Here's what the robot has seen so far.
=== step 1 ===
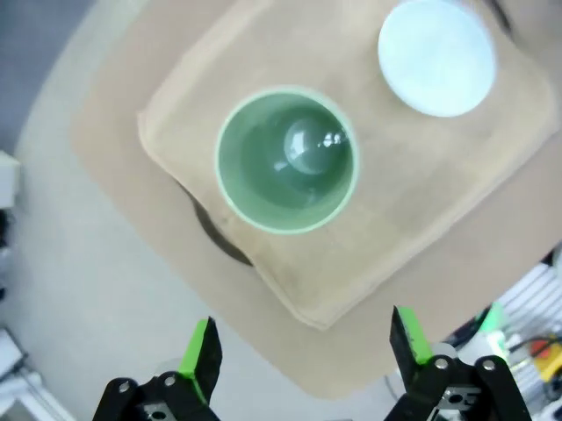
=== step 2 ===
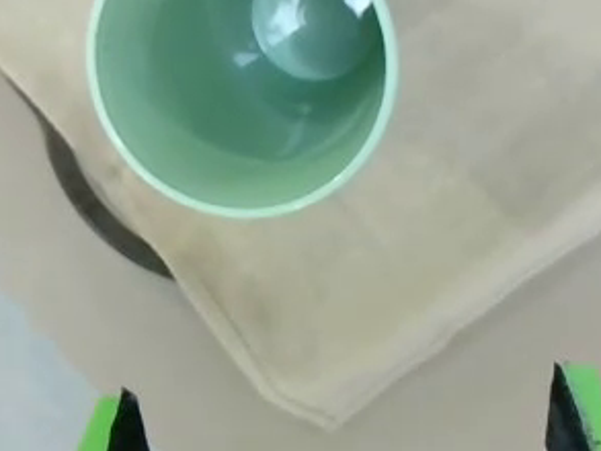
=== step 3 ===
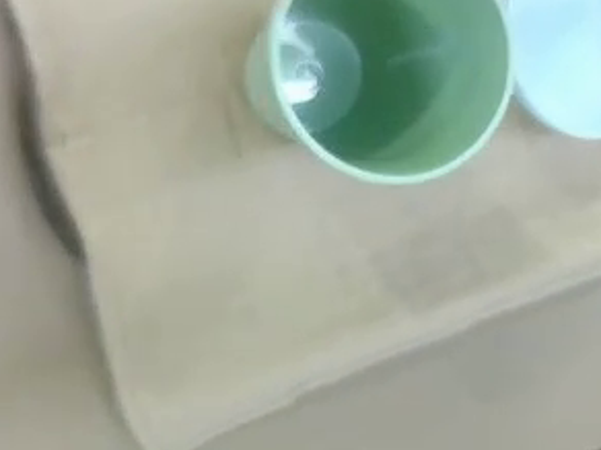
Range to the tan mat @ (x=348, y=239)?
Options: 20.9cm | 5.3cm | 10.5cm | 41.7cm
41.7cm
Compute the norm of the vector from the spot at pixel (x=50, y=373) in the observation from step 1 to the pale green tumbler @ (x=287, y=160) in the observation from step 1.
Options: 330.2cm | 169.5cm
330.2cm
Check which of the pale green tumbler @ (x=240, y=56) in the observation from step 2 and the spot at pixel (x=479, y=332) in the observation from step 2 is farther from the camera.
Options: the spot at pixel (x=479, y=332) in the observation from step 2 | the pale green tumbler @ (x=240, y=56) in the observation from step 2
the spot at pixel (x=479, y=332) in the observation from step 2
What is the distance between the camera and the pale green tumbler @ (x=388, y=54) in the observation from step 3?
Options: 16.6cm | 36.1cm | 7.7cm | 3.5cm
36.1cm
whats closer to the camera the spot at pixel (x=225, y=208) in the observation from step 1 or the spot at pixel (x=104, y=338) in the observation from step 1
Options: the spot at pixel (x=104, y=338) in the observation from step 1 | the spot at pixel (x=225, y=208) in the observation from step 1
the spot at pixel (x=225, y=208) in the observation from step 1
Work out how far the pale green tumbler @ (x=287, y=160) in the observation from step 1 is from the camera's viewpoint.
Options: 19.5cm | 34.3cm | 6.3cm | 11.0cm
34.3cm
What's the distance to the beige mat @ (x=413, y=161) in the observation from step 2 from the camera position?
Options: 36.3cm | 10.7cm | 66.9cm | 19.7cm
36.3cm
